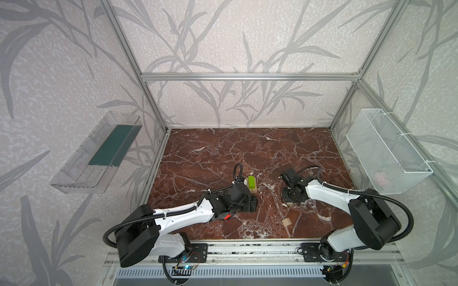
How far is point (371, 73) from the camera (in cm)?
91.6
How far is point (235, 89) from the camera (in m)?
1.057
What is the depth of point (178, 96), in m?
1.089
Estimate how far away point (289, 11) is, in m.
0.761
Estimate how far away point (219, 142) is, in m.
1.160
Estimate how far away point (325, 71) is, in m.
0.978
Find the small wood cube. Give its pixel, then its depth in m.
(286, 222), 0.829 m
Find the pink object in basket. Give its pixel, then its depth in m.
(379, 177), 0.764 m
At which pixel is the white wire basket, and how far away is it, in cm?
(398, 170), 61.3 cm
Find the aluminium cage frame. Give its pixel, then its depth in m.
(451, 191), 0.544 m
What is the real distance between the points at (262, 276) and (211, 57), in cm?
103.1
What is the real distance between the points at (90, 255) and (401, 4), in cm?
157.9
